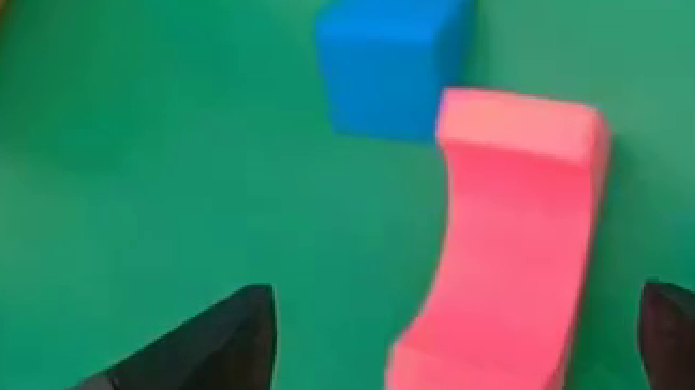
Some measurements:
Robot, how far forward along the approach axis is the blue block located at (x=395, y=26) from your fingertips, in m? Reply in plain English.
Looking down the gripper's axis, the fingertips are behind the blue block located at (x=395, y=26) by 0.063 m.

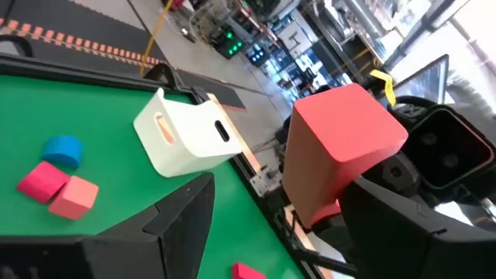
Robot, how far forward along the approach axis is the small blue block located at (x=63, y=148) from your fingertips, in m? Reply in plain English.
Looking down the gripper's axis, the fingertips are behind the small blue block located at (x=63, y=148) by 0.171 m.

